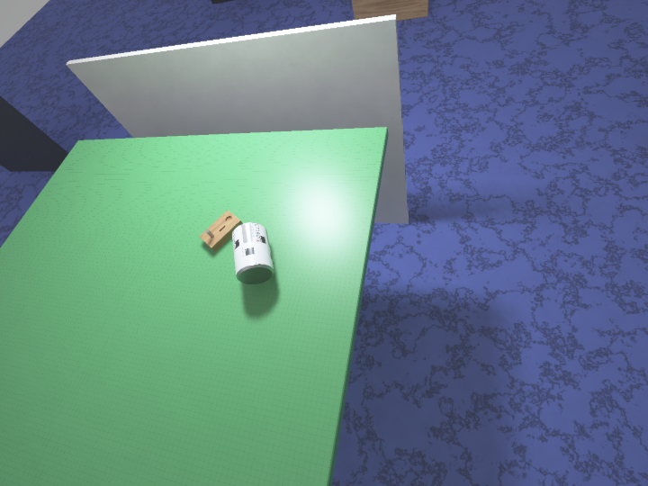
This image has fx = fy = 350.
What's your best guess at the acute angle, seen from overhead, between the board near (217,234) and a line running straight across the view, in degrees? 46
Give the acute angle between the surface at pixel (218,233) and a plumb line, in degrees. 86
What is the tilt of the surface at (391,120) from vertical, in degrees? 0
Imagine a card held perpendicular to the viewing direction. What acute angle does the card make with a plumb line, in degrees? 56
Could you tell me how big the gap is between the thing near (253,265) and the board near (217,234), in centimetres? 4.4
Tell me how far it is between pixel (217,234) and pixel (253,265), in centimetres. 18.1
